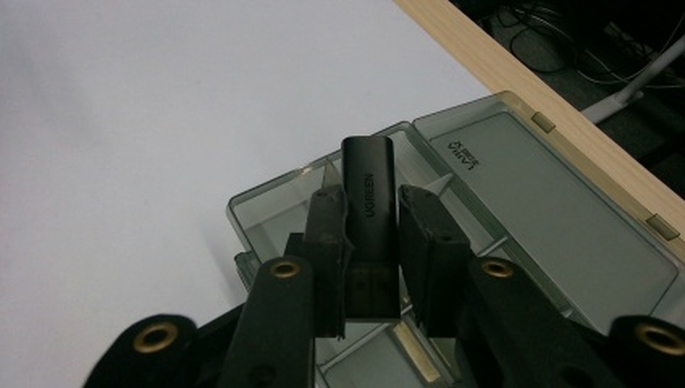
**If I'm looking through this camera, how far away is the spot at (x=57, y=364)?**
Depth: 6.9 inches.

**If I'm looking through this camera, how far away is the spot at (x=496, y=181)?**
Depth: 10.1 inches.

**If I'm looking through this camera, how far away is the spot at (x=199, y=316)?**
Depth: 7.7 inches.

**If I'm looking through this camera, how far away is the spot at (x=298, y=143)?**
Depth: 10.4 inches.

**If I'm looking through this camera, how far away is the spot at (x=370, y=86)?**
Depth: 12.1 inches.

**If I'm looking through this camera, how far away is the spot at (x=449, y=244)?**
Depth: 2.8 inches.

